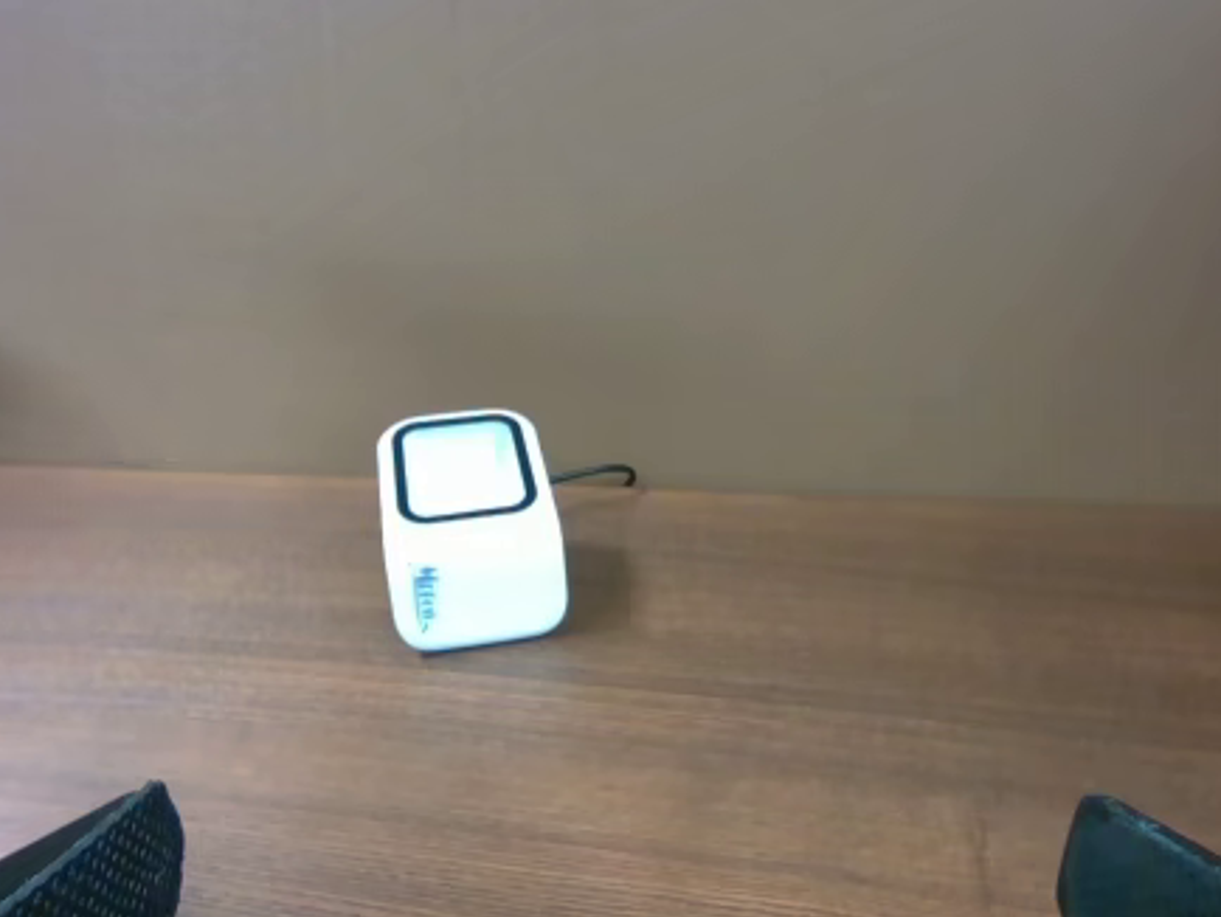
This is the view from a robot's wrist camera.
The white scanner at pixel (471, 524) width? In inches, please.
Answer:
approx. 3.5 inches
